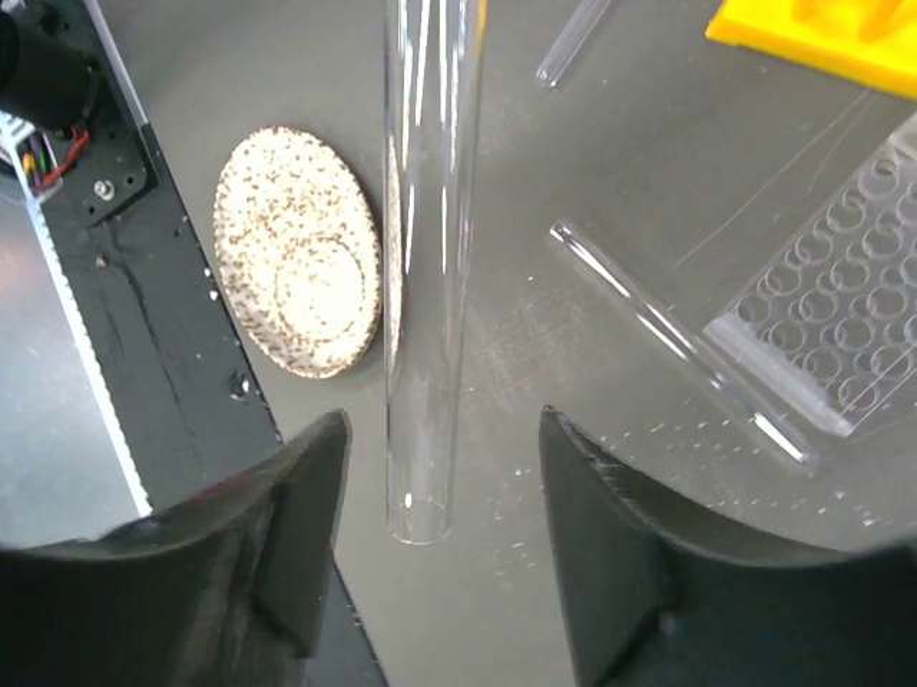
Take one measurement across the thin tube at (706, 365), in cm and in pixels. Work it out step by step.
Real size ≈ 18.1 cm
Edge pixels: (559, 221), (808, 465)
Size in pixels = √((808 - 559)² + (465 - 221)²) = 349 px
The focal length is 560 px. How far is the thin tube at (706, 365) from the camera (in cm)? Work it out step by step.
Depth = focal length · real size / size in pixels = 560 · 18.1 / 349 = 29.0 cm
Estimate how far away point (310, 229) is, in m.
0.361
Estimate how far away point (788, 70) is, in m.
0.286
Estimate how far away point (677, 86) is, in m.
0.302
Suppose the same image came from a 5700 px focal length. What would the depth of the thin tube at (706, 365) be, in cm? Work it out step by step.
Depth = focal length · real size / size in pixels = 5700 · 18.1 / 349 = 295.6 cm
